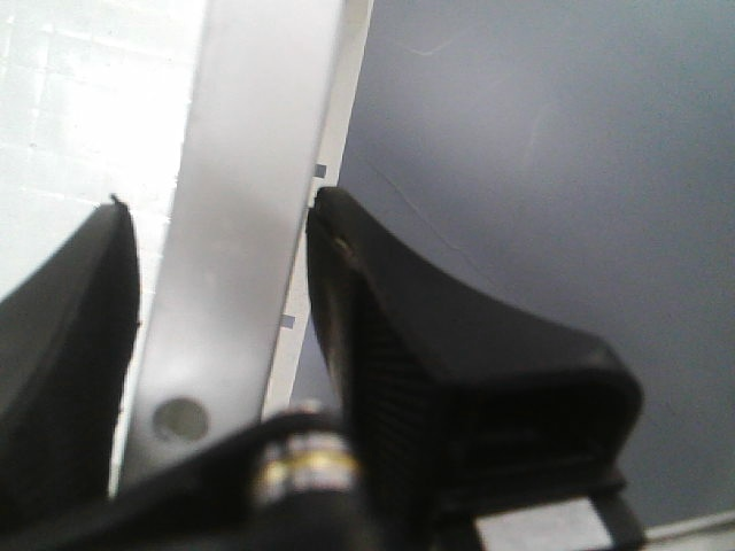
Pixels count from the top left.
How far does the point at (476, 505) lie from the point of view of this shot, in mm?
roughly 63 millimetres

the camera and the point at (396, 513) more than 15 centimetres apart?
nope

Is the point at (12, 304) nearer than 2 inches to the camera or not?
nope

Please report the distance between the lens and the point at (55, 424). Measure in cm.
roughly 7.3 centimetres

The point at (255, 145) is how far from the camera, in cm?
roughly 9.5 centimetres

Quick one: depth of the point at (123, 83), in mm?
roughly 248 millimetres

